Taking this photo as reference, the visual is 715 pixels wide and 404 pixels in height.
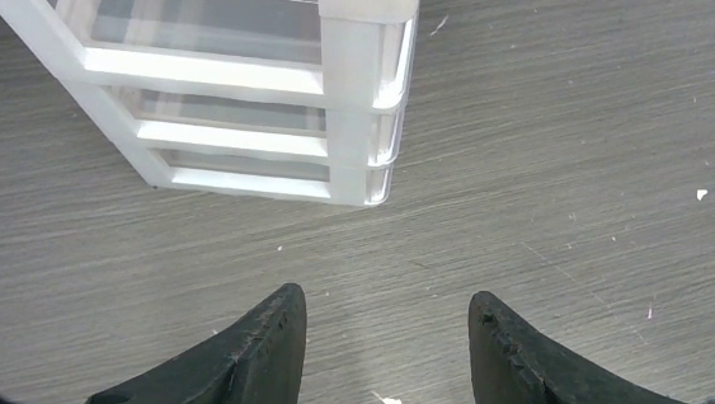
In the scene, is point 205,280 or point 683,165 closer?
point 205,280

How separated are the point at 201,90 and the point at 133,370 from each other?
19.3cm

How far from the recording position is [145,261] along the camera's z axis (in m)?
0.374

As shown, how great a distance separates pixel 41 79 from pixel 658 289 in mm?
473

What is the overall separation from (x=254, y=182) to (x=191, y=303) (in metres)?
0.090

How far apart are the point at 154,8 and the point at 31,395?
0.258m

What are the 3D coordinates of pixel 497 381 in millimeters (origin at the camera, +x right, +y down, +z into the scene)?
(27, 34, 101)

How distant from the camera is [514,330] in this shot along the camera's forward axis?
105 millimetres

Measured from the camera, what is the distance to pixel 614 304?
0.368 meters

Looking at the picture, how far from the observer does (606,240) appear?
0.384m

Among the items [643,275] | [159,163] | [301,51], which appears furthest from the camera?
[643,275]

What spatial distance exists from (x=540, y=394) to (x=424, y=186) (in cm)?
32.5

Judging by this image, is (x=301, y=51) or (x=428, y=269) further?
(x=428, y=269)

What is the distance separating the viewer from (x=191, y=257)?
376 mm

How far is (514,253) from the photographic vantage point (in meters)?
0.380

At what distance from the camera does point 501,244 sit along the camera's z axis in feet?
1.254

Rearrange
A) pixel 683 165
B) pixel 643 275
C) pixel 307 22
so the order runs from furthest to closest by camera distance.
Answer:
pixel 683 165 > pixel 643 275 > pixel 307 22

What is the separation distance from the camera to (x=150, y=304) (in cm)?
36.4

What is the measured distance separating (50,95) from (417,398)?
33.9 cm

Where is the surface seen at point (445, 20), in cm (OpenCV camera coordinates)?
(7.2, -14.6, 44.8)

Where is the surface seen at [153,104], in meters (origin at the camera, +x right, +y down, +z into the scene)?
(-0.108, -0.051, 0.303)

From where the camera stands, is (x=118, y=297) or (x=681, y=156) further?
(x=681, y=156)

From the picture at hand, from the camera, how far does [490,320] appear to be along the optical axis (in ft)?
0.374
